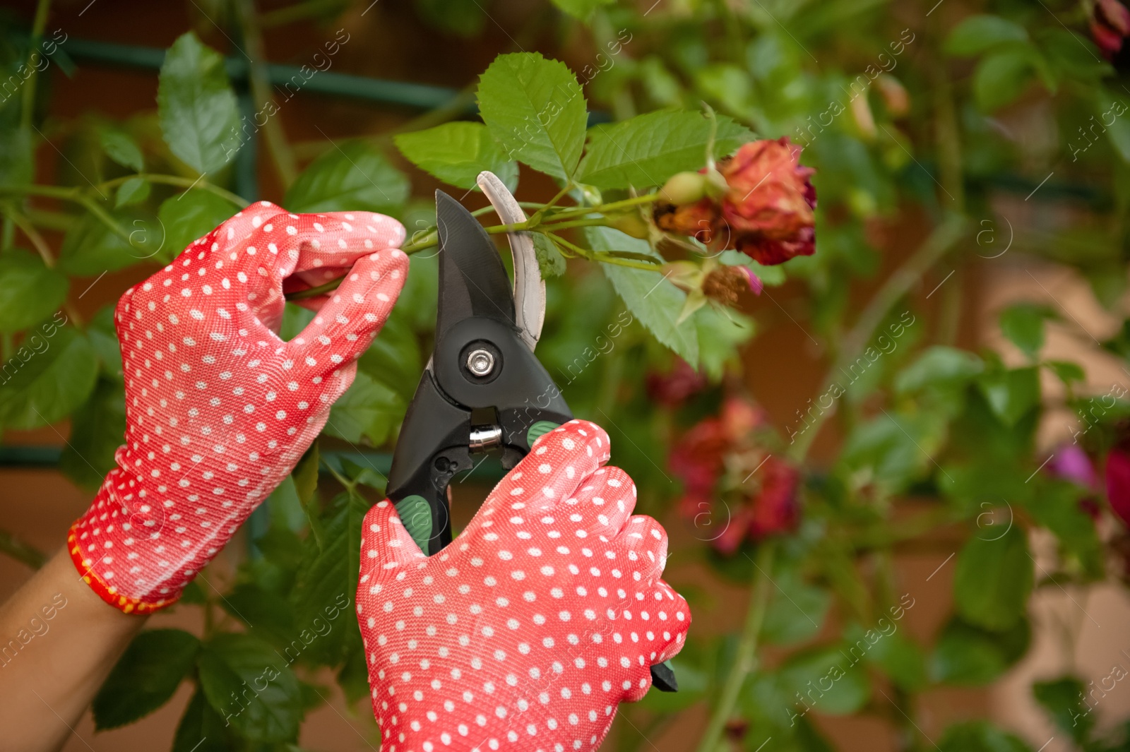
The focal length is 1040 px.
Give me the depth of the red polka dot gardening glove at pixel (227, 388). Measure in cm.
32.9
I'd like the distance from the camera to the thorny stem at pixel (523, 227). Measure in cm.
32.5
i need the depth for the pruning shears at pixel (478, 371)
Measure in cm.
32.5
Give an estimate of the distance between the green leaf at pixel (655, 148) and the thorny stem at pixel (523, 227). Measure in cm.
4.9
